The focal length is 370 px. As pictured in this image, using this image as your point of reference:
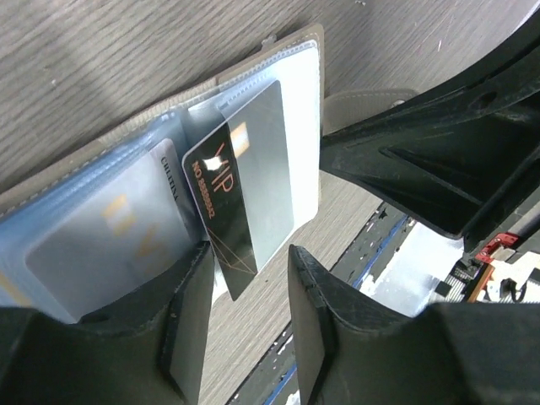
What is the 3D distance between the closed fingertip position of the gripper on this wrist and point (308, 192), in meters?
0.05

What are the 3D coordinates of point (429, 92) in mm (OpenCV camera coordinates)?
(70, -48, 163)

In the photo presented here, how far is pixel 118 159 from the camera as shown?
0.335ft

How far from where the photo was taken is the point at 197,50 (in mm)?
118

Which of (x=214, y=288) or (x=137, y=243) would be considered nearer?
(x=137, y=243)

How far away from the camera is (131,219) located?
10.6 centimetres

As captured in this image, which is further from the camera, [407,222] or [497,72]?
[407,222]

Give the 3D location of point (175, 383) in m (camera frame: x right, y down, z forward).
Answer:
(-0.021, 0.040, 0.079)

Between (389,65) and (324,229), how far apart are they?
0.364ft

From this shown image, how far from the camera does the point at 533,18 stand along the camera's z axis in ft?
0.47

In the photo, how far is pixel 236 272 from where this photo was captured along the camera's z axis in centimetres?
16.2

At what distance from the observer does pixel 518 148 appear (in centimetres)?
14.4

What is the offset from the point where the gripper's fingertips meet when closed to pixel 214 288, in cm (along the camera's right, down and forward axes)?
(-1.4, 1.8, 0.6)

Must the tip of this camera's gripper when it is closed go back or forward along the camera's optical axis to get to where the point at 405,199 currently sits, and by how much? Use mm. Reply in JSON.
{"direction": "forward", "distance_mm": 33}

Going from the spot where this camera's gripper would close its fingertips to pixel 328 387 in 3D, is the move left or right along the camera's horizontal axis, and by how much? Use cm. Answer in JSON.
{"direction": "right", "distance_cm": 2.1}

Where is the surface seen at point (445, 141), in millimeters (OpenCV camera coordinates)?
(74, -26, 158)

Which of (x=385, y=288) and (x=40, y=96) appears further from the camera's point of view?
(x=385, y=288)

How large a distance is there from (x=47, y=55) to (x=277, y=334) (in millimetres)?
228

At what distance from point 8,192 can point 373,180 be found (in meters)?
0.15

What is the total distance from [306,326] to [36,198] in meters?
0.08

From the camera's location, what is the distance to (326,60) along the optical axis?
173 millimetres

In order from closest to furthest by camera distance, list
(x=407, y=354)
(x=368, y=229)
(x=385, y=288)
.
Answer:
(x=407, y=354), (x=368, y=229), (x=385, y=288)

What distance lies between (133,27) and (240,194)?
6.7 centimetres

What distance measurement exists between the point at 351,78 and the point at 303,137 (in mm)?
58

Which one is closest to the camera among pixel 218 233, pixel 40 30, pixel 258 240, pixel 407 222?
pixel 40 30

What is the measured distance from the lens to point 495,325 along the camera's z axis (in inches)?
1.34

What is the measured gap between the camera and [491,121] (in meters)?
0.14
